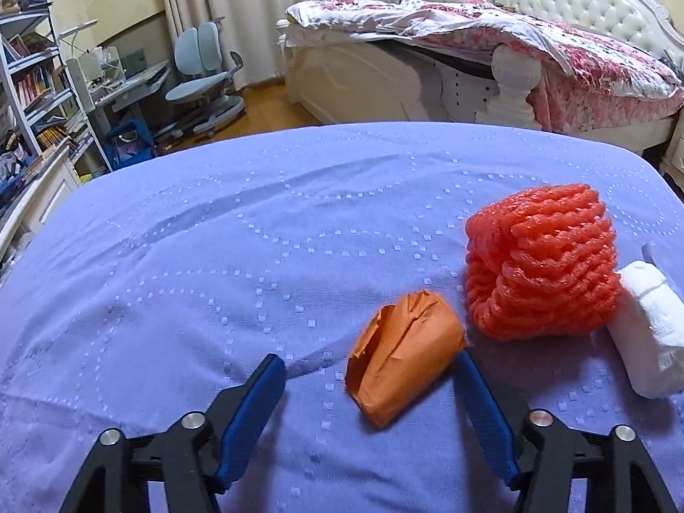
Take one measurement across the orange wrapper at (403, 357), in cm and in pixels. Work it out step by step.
Physical size ≈ 3.3 cm
Opposite edges: (370, 322), (430, 385)
Size in the image = √((430 − 370)² + (385 − 322)²) = 87 px
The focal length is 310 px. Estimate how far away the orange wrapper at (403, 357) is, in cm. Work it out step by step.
Depth = focal length × physical size / size in the image = 310 × 3.3 / 87 = 11.8 cm
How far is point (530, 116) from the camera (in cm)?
46.9
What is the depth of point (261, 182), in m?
0.220
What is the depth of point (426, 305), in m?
0.122
